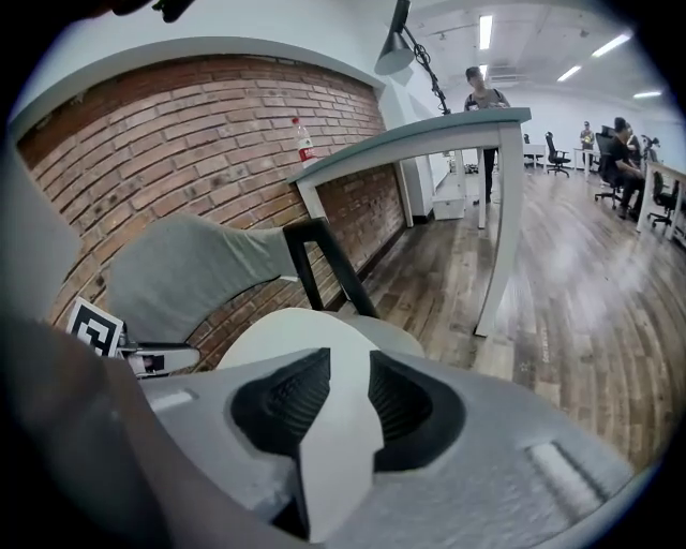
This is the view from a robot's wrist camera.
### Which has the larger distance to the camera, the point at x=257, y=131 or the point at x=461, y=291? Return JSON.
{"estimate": "point at x=461, y=291"}

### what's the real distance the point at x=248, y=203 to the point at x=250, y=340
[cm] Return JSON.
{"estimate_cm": 49.2}

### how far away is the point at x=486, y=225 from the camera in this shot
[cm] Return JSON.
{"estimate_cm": 120.2}

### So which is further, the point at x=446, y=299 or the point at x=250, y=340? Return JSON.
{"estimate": "point at x=446, y=299"}

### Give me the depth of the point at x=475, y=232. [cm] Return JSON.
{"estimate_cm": 118.1}

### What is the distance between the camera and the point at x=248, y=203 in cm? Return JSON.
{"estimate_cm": 53.2}

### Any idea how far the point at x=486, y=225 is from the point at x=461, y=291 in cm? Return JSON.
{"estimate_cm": 95.4}

